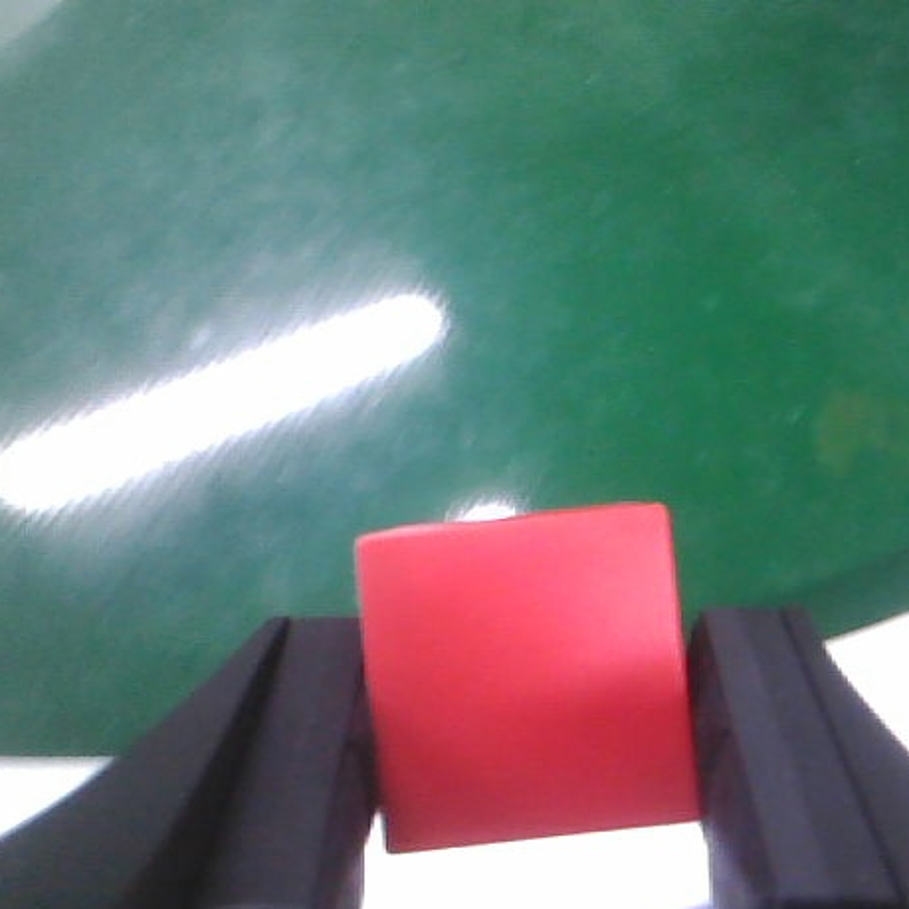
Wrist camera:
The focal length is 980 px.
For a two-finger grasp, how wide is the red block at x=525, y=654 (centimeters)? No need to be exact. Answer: 3 cm.
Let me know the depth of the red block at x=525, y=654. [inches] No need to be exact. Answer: 4 in.
